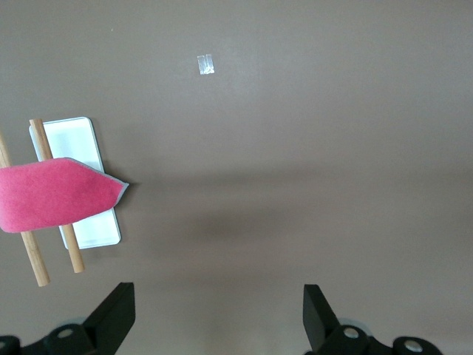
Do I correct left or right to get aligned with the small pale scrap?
left

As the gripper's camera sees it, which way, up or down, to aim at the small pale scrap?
up

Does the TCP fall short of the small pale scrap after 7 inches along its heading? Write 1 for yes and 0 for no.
1

